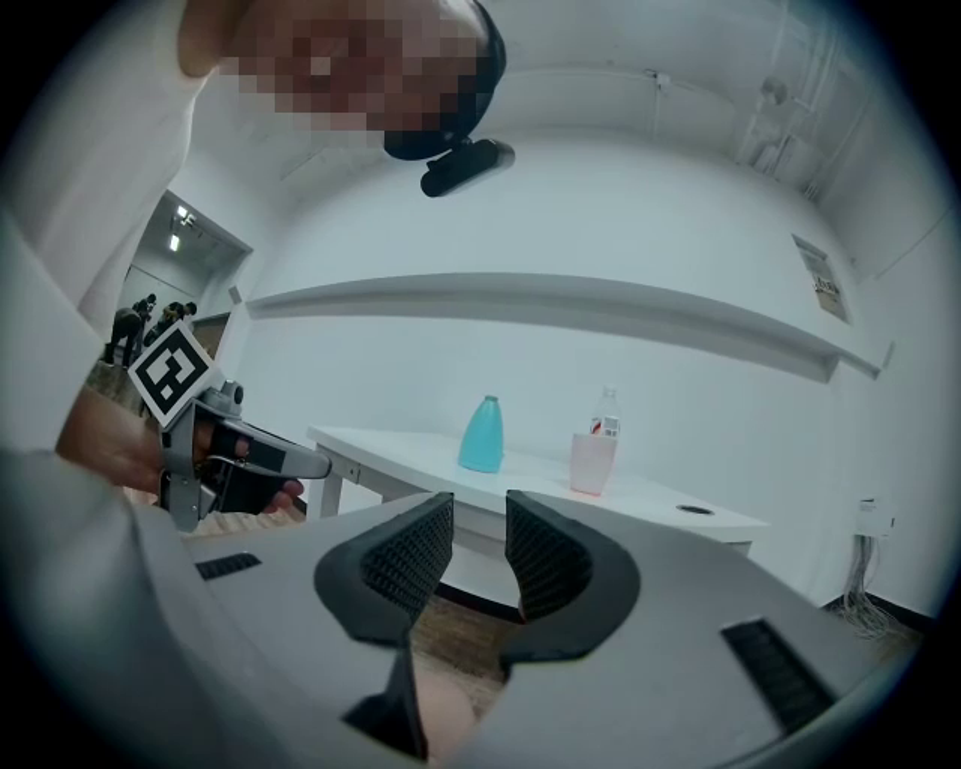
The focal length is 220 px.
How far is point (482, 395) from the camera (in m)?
1.01
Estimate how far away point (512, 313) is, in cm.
106.0
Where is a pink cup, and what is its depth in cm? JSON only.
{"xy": [589, 463], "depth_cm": 33.8}
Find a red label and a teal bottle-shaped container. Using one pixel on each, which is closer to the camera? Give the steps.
Red label: pixel (604, 427), depth ≈ 47.1 cm
Teal bottle-shaped container: pixel (482, 434), depth ≈ 40.2 cm
Compare the depths: 40.2 < 47.1
Closer: teal bottle-shaped container
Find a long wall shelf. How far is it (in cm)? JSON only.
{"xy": [602, 308], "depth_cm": 93.5}
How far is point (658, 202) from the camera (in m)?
0.81
